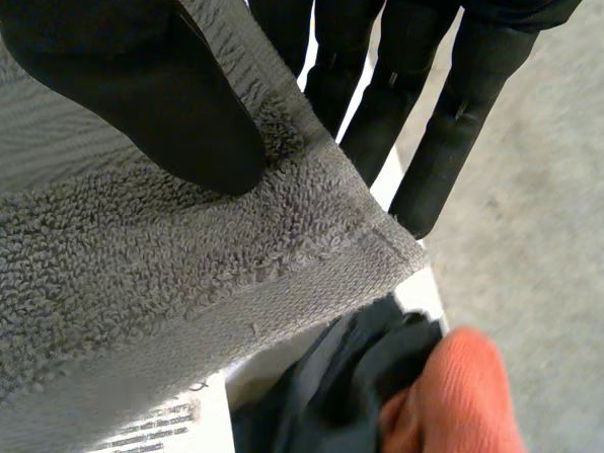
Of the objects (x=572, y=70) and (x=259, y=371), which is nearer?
(x=259, y=371)

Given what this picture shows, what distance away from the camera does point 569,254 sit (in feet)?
1.700

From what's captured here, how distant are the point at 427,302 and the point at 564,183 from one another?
0.743 feet

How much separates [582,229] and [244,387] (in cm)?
47.8

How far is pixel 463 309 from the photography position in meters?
0.602

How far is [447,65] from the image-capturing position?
0.539m

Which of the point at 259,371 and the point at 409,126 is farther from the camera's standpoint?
the point at 409,126

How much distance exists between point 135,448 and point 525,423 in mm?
611

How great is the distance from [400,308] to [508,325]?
1.143ft

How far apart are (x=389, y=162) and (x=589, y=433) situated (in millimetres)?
459

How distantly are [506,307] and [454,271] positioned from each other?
0.084 meters

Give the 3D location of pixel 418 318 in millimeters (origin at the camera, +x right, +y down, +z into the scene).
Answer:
(85, 68, 296)

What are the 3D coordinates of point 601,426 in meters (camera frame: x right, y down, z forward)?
(0.401, 0.268, 0.543)

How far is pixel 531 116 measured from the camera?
1.661 ft

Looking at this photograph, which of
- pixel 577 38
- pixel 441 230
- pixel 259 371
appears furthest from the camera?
pixel 441 230

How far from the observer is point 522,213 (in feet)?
1.756

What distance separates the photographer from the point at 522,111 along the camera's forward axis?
1.673ft

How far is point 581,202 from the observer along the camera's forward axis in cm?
50.0

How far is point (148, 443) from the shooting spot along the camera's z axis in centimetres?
18.2

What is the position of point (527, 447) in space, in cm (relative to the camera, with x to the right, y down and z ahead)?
(33.6, 33.0, 59.9)

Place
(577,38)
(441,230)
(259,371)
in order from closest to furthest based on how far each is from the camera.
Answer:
(259,371) < (577,38) < (441,230)

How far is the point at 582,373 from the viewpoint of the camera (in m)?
0.540

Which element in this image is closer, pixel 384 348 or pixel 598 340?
pixel 384 348
